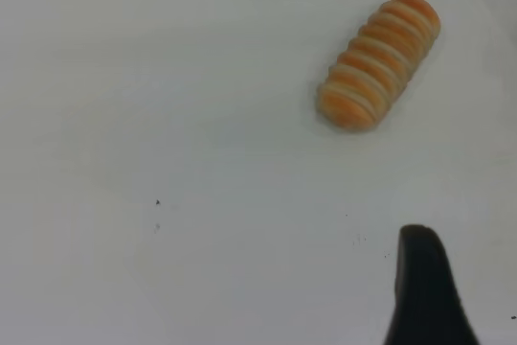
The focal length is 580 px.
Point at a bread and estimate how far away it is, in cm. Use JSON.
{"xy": [370, 74], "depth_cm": 50.1}
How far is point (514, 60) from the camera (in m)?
0.561
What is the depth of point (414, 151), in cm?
51.9
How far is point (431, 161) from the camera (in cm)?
51.5
